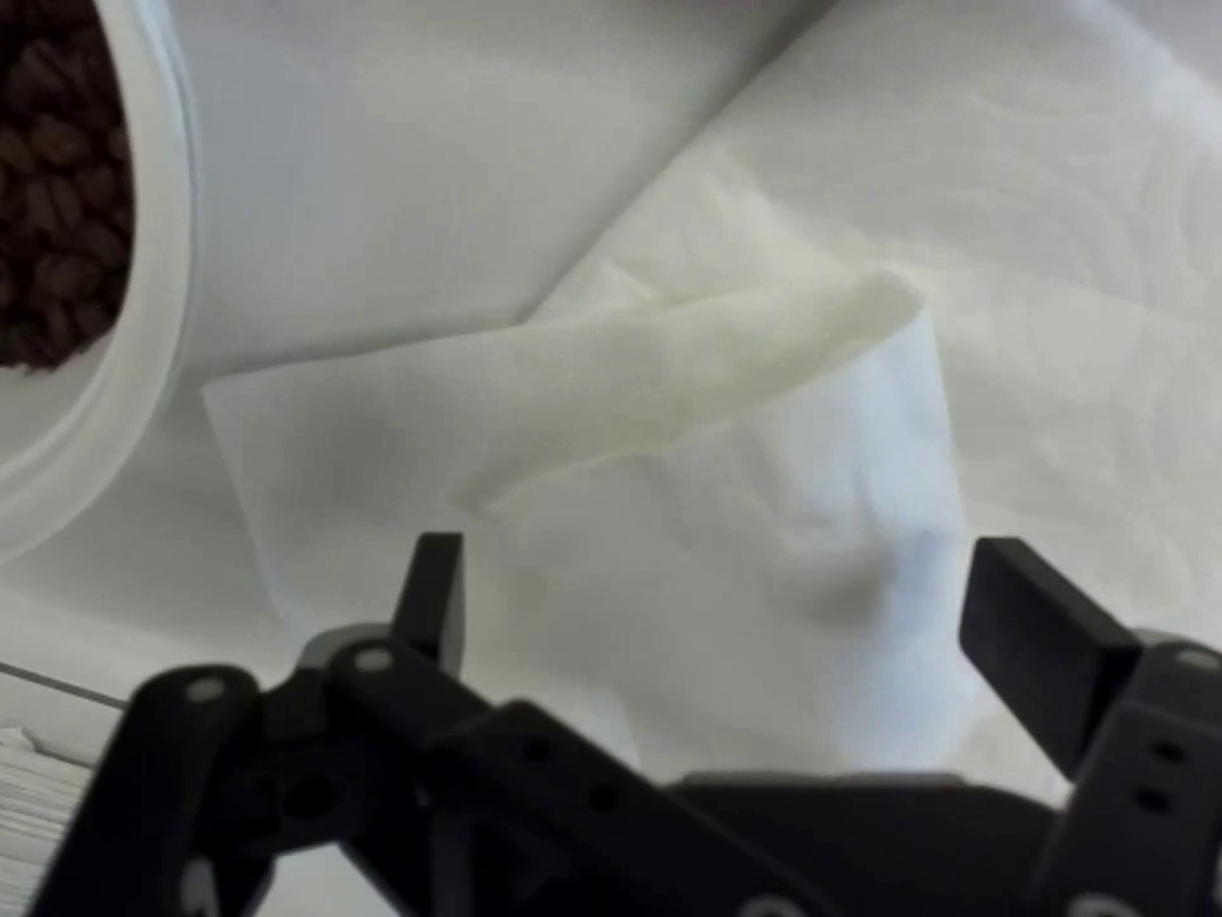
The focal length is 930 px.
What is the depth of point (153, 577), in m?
0.225
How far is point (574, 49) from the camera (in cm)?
16.0
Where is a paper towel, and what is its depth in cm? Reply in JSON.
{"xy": [677, 460], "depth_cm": 15.7}
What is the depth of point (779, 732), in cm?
17.7
